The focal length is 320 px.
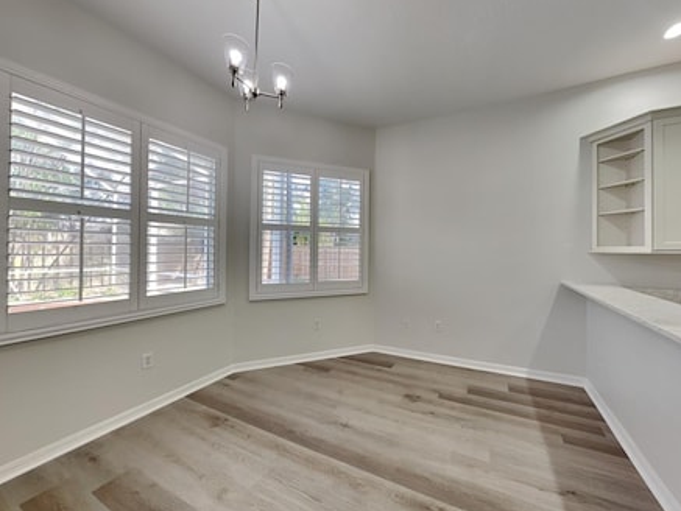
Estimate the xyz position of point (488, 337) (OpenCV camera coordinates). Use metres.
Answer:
(1.57, 0.84, 3.12)

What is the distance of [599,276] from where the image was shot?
8.25 feet

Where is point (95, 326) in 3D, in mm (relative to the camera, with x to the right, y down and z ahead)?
(-1530, 450, 2346)

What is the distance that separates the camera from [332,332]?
12.3 feet

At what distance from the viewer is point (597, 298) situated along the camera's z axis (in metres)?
1.94

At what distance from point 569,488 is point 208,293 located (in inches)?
117

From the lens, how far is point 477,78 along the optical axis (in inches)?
102

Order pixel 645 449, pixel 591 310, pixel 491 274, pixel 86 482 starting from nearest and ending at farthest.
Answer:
1. pixel 645 449
2. pixel 86 482
3. pixel 591 310
4. pixel 491 274

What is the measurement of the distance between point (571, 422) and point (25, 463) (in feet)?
11.1

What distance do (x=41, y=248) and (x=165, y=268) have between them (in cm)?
77

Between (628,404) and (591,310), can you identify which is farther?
(591,310)

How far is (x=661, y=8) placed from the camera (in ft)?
5.32

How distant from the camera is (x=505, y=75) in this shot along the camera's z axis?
250 cm

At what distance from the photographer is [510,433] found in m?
2.02

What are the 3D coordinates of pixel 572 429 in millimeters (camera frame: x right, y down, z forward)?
(1623, 1198, 2000)

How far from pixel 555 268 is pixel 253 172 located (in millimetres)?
3119

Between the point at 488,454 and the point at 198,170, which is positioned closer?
the point at 488,454

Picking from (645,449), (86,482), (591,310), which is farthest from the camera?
(591,310)

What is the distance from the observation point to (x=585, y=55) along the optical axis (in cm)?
213

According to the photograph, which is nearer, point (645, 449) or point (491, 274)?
point (645, 449)

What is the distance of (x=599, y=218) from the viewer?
2.46 meters

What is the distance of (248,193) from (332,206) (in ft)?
2.96

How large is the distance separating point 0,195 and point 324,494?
2.28m
